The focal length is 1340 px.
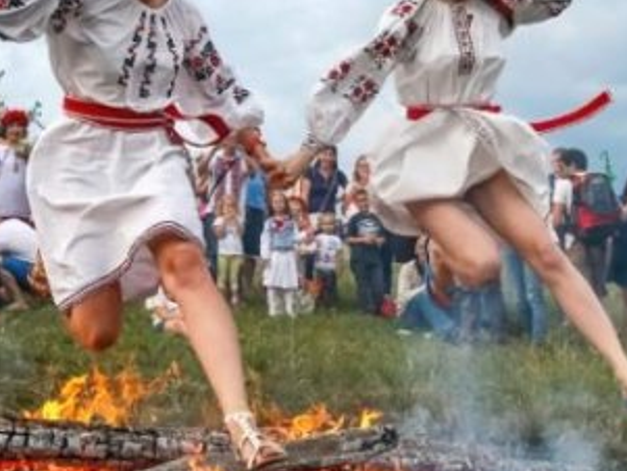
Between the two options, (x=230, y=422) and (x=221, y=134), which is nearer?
(x=230, y=422)

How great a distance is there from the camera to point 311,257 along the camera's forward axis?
46.4 ft

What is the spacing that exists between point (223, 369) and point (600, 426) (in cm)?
322

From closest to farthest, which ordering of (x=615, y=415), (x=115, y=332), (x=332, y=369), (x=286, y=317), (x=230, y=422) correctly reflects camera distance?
(x=230, y=422) → (x=115, y=332) → (x=615, y=415) → (x=332, y=369) → (x=286, y=317)

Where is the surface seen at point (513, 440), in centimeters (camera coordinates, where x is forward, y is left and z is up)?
(781, -117, -121)

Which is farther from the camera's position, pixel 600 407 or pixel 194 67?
pixel 600 407

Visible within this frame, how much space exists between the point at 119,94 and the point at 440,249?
5.99 ft

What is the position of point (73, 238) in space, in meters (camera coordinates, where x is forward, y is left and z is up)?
(5.88, 1.03, -0.01)

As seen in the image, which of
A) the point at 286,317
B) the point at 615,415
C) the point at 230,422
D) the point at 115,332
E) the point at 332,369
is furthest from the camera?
the point at 286,317

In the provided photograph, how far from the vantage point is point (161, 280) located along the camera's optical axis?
5.82 metres

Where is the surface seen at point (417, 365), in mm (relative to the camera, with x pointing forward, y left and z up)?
(9728, -759, -948)

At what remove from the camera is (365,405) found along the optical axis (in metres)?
8.87

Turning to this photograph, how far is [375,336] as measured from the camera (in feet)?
37.7

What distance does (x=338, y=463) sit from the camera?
6.15m

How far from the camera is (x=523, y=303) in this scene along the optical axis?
12.1 m

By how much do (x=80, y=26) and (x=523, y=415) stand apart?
3861 millimetres

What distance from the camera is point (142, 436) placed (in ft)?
22.0

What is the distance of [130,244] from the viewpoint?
570cm

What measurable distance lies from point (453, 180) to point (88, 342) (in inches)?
75.0

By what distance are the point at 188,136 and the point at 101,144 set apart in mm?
540

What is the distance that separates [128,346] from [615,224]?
186 inches

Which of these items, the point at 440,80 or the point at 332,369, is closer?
the point at 440,80

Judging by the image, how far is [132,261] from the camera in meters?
5.82
